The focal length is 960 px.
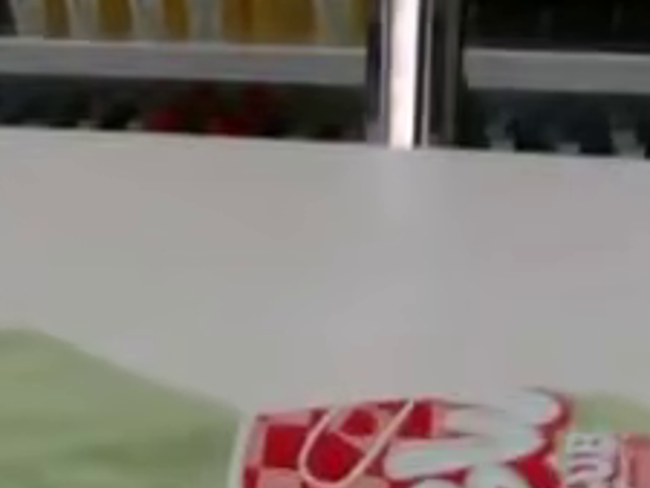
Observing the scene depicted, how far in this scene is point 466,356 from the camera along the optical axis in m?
0.352

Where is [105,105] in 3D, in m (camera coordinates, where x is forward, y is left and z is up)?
(1.395, 0.314, 0.195)

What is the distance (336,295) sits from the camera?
396 millimetres

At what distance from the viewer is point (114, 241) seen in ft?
1.469

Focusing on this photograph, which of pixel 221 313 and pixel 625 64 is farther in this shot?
pixel 625 64

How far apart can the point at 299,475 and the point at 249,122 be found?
1.038 metres

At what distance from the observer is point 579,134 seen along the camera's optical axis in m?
1.232

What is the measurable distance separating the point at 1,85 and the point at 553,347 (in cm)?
127.0

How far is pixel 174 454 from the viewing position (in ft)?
0.847

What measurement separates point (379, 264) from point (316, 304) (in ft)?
0.149

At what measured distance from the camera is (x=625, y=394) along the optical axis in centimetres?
32.8

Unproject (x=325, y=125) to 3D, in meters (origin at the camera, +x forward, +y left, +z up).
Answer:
(1.297, 0.000, 0.155)

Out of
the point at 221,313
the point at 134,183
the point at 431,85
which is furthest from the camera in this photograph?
the point at 431,85

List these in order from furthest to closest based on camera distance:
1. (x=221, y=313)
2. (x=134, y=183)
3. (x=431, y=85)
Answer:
(x=431, y=85) → (x=134, y=183) → (x=221, y=313)

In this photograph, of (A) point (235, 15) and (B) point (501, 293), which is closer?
(B) point (501, 293)

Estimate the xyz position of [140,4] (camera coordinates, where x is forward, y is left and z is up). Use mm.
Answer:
(1119, 210, 270)

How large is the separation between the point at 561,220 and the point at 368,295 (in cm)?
12.0

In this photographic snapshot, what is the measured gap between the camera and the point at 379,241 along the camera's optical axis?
0.443 meters

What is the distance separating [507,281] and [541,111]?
2.951 feet

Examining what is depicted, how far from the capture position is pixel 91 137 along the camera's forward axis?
1.913ft

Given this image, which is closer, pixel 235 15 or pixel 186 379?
pixel 186 379

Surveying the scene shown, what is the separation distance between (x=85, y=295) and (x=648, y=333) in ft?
0.746

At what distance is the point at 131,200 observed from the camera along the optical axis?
0.492 metres
